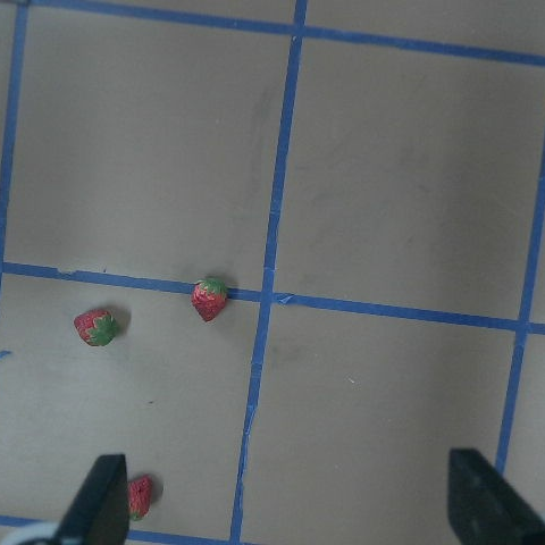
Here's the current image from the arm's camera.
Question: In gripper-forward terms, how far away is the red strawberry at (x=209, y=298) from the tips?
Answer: 0.290 metres in the pointing direction.

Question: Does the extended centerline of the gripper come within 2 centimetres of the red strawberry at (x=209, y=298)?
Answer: No

